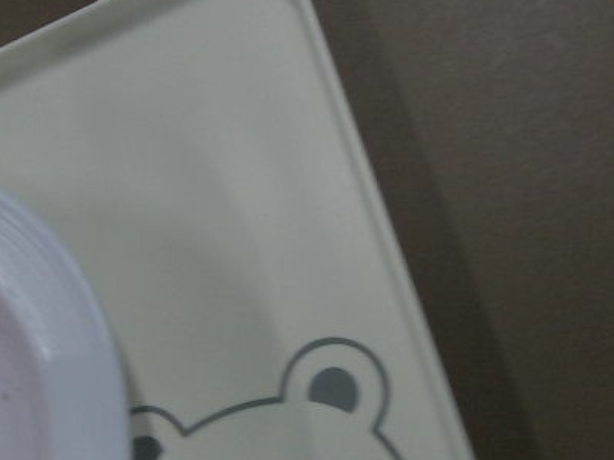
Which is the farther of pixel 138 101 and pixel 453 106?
pixel 138 101

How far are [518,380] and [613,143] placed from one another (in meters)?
0.08

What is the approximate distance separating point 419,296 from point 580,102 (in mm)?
82

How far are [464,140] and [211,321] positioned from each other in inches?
4.21

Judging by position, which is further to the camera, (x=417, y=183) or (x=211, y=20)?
(x=211, y=20)

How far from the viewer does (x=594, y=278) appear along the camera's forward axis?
0.717 ft

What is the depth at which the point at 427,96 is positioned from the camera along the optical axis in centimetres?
24.7

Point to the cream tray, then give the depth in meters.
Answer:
(199,140), 0.271 meters

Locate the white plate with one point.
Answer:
(14, 341)

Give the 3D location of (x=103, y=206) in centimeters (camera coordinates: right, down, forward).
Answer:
(-7.8, -0.9, 27.6)

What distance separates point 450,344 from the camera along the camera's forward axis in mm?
227

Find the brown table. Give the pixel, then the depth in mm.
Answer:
[588, 140], 227 mm

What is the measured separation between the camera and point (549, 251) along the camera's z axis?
0.736 feet

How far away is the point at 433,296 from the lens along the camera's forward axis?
0.761 feet

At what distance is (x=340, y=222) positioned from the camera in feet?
0.81

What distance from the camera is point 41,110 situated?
296 millimetres

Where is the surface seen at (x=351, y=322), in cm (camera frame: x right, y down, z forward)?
(1.5, 3.1, 23.8)

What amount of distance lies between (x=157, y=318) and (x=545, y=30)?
0.17 m

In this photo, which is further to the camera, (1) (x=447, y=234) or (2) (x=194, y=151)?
(2) (x=194, y=151)

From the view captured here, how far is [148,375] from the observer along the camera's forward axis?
0.26m
